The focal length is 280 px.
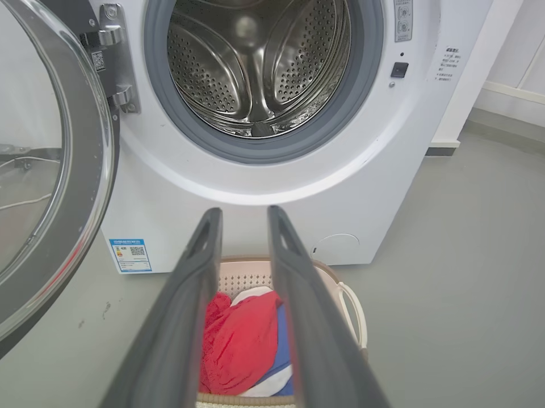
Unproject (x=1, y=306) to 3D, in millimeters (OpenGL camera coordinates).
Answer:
(-250, -96, -238)

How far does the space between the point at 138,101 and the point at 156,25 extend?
0.109 metres

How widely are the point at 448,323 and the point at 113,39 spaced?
2.691ft

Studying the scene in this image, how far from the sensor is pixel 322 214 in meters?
0.572

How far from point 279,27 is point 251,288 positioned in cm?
64.5

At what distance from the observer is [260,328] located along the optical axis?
45.1 cm

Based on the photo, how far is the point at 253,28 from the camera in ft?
2.255

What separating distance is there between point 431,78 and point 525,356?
61.5cm

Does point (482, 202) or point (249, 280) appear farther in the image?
point (482, 202)

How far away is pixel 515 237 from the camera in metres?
0.884

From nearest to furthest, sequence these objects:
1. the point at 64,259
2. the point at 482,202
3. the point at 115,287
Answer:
1. the point at 64,259
2. the point at 115,287
3. the point at 482,202

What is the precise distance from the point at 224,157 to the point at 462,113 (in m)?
1.177

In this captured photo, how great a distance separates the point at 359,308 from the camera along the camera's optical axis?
450 mm

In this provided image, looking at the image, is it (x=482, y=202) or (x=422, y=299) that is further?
(x=482, y=202)

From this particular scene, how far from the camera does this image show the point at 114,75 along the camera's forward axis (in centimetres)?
34.5

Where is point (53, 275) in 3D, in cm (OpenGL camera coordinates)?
(-21.3, -7.0, -25.6)

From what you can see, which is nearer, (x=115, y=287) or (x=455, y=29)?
(x=455, y=29)

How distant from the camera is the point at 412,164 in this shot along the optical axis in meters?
0.521

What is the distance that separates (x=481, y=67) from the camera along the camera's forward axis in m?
1.053

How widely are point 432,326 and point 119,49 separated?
2.576 ft

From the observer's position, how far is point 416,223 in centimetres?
90.1

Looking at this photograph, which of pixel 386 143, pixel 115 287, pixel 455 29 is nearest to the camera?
pixel 455 29

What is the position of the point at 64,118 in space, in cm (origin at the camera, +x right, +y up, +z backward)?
(-20.8, 8.5, -26.1)
